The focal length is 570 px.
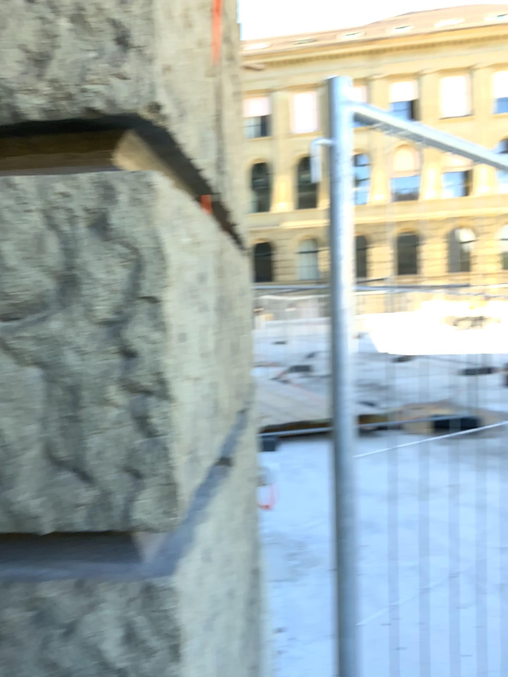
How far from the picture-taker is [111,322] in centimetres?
69

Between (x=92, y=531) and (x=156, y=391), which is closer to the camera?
(x=156, y=391)

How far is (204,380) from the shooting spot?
0.95 m

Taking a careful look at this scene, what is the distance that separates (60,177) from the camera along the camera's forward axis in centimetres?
70

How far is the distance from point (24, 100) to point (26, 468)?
453mm

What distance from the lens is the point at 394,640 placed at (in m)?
2.91

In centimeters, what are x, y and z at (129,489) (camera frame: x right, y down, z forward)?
(-16, 19, 71)

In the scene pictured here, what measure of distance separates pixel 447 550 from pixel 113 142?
12.7ft

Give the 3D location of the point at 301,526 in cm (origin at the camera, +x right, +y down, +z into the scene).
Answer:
(36, 145, 436)

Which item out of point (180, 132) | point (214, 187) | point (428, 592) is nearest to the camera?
point (180, 132)

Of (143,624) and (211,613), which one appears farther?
(211,613)

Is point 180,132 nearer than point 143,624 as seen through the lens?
No

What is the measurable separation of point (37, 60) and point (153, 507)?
1.84 ft

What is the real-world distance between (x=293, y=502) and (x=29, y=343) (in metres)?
4.42

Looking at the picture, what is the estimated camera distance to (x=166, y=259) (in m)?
0.72

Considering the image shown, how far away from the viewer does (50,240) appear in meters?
0.70

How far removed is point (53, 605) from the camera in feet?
2.36

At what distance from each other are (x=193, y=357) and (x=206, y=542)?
0.31 m

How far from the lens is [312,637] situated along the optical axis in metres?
2.95

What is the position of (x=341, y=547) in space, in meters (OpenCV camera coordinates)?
(0.16, 0.38, 1.03)

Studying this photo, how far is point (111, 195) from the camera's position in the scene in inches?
26.9

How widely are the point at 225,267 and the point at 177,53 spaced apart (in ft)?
1.89

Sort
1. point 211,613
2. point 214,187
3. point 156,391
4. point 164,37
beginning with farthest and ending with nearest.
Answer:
point 214,187, point 211,613, point 164,37, point 156,391
